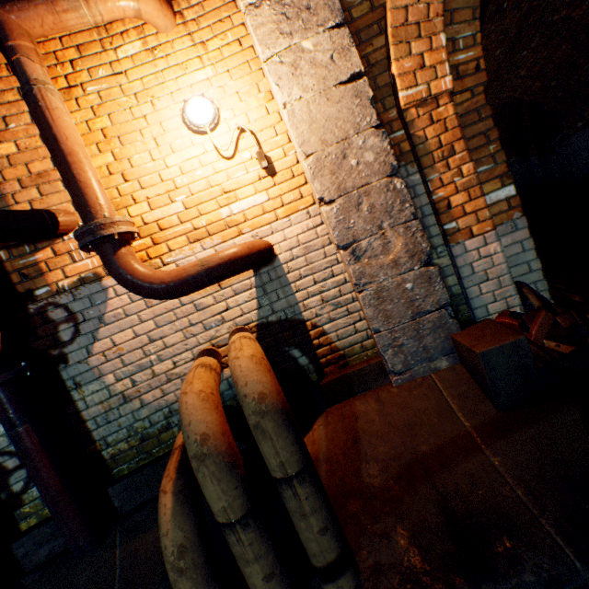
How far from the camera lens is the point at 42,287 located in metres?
2.28

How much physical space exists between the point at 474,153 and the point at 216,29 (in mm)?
2326

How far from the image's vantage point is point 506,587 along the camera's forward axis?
1.28m

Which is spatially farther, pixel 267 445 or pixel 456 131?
pixel 456 131

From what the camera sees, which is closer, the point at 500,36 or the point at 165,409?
the point at 165,409

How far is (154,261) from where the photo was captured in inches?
96.8

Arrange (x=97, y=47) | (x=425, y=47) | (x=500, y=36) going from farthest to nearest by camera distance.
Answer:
(x=500, y=36) > (x=97, y=47) > (x=425, y=47)

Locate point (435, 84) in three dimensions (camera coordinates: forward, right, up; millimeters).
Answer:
(2213, 1061, 1580)

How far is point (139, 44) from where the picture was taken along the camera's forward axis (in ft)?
7.77

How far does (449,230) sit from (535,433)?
1516 millimetres

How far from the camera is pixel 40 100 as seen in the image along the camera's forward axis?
1910 mm

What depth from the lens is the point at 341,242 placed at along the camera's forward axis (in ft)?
7.81

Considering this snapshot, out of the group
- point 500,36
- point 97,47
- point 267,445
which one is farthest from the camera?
point 500,36

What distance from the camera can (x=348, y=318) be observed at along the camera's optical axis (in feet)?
8.67

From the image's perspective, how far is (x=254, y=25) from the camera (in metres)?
2.21

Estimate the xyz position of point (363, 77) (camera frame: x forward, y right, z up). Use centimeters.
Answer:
(224, 53, 165)

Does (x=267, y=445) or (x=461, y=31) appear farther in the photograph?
(x=461, y=31)

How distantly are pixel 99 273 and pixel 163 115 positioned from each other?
4.58 feet

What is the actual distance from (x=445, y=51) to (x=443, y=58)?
50 millimetres

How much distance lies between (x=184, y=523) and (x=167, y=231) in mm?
2010

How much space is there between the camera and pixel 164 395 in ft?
8.20

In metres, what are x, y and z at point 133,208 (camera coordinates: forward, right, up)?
(2.42, -1.32, 0.71)

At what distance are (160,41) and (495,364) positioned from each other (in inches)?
139
